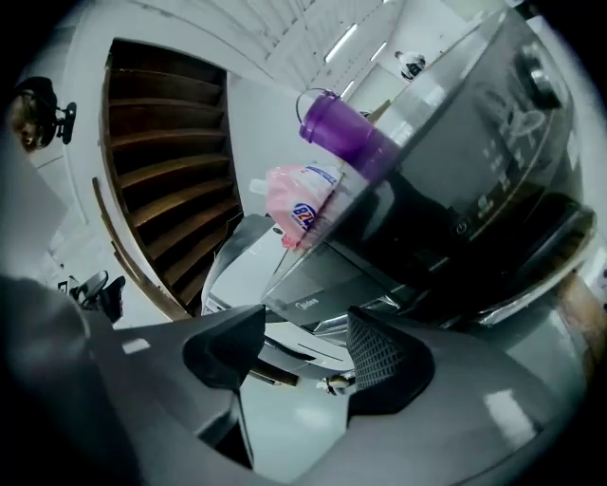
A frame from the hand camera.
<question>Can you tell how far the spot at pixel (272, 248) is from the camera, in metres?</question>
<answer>Somewhere near 0.555 metres.</answer>
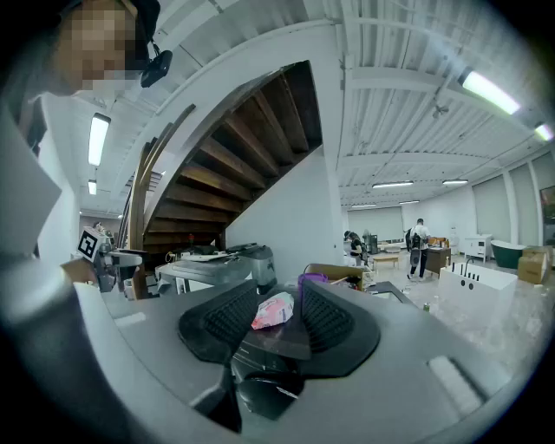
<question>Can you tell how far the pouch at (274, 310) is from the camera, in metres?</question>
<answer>Somewhere near 0.505 metres.</answer>
